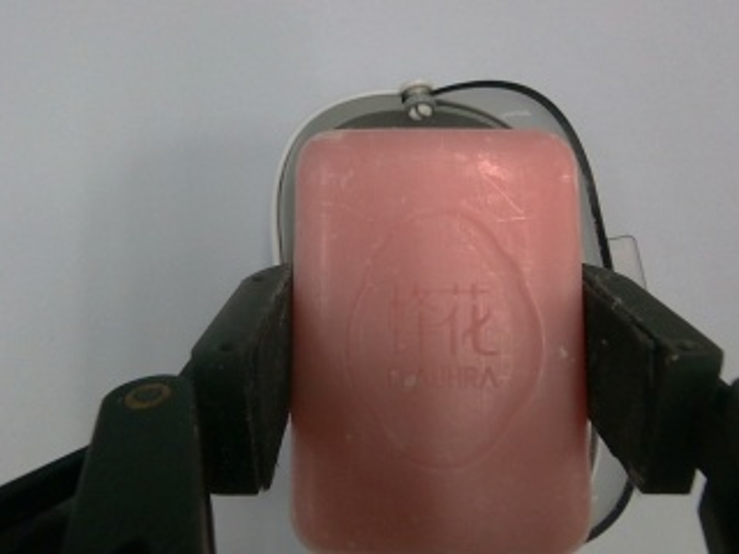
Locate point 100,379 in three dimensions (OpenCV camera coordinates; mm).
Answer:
(-92, 35, 176)

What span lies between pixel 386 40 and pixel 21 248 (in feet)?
0.52

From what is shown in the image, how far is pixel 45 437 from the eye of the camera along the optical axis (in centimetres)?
17.3

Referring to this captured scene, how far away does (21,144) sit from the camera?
0.19 m

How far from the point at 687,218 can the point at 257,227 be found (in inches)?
6.39

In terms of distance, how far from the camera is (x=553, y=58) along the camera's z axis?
0.20m

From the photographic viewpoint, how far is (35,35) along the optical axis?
0.20 metres

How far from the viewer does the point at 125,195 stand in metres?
0.19

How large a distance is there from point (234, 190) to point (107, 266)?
0.05m

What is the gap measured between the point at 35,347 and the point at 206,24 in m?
0.14

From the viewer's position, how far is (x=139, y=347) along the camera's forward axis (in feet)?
0.58

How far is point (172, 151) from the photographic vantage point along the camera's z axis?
193 mm

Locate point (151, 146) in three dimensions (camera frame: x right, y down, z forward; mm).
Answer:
(-82, -49, 193)

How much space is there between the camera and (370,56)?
200 mm
